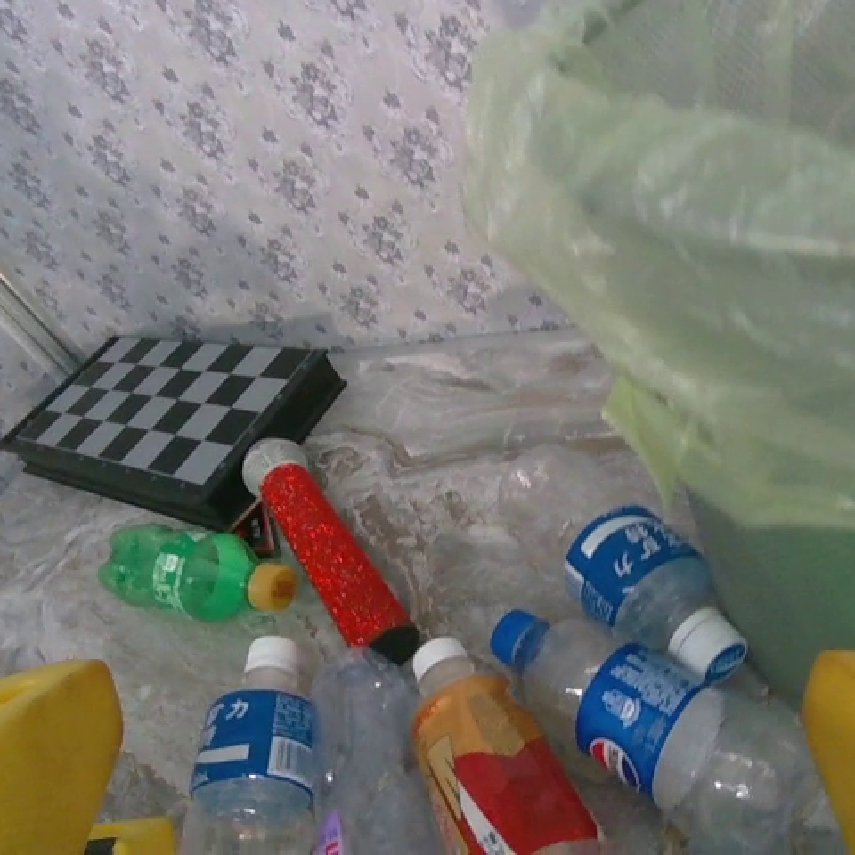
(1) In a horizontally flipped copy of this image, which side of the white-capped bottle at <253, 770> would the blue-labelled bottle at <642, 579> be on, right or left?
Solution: left
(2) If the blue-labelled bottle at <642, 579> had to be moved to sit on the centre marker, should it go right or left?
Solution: left
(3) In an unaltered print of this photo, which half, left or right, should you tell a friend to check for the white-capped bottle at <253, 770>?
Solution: left
